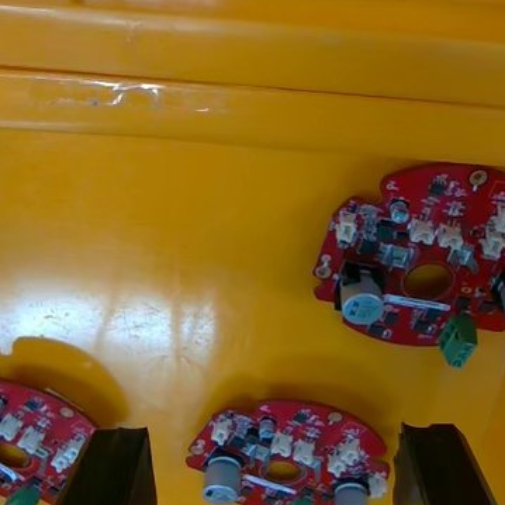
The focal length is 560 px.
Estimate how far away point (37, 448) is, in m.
0.245
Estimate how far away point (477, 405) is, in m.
0.259
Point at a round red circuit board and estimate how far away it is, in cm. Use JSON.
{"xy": [328, 432], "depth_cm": 24.4}
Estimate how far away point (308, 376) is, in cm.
24.9
